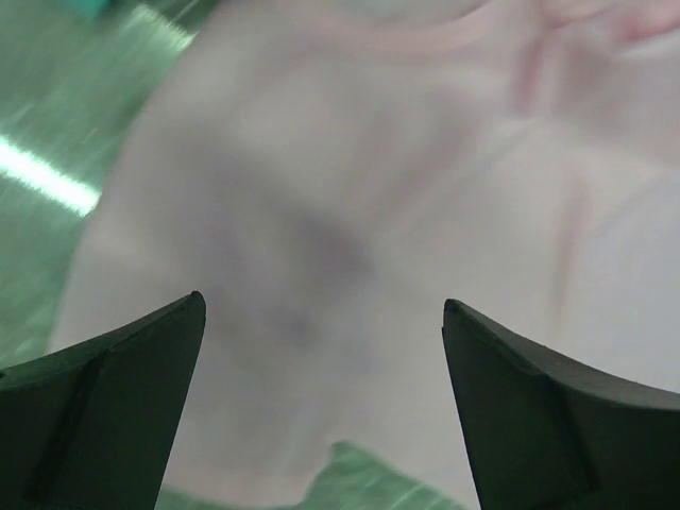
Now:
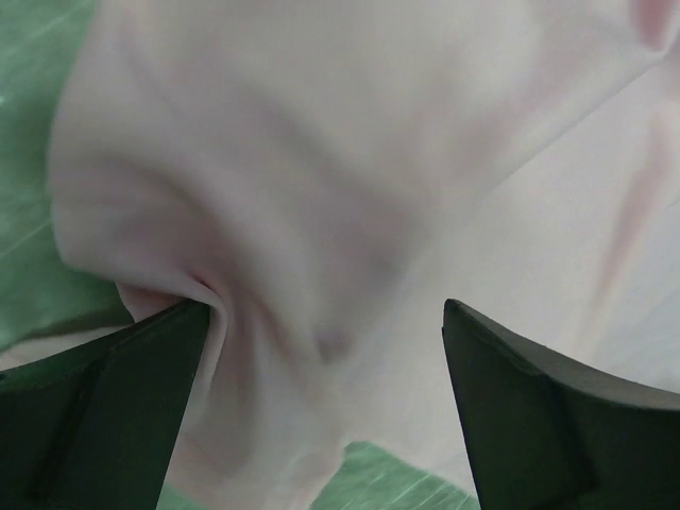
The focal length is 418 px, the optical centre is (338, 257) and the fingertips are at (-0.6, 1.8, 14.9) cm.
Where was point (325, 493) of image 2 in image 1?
[319, 491]
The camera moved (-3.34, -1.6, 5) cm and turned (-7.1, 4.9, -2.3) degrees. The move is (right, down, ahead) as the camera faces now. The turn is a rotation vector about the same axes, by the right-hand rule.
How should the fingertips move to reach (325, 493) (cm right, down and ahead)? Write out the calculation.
In image 1: (319, 491)
Lens distortion: small
Without the rotation = (319, 491) rotated by (7.1, -4.9, 2.3) degrees = (277, 427)
Parallax in y = 427 - 493 = -66 px
Pixels from centre = 427 - 257 = 170 px
Depth = (focal length * move down - pixels from centre * move ahead) / parallax = (418 * (-1.6) - 170 * 5) / (-66) = (-668.8 - 850) / (-66) = -1518.8 / (-66) = 23.0 cm
Right of the camera = (x - centre x) * depth / focal length = (325 - 338) * 23.0 / 418 = -0.7 cm
Down from the camera = (y - centre y) * depth / focal length = (493 - 257) * 23.0 / 418 = 13.0 cm
From the fingertips = (right, down, depth) - fingertips = (-0.7, 13.0, 23.0) - (-0.6, 1.8, 14.9) = (-0.1, 11.2, 8.1) cm
Would the fingertips close on that exact spot? no
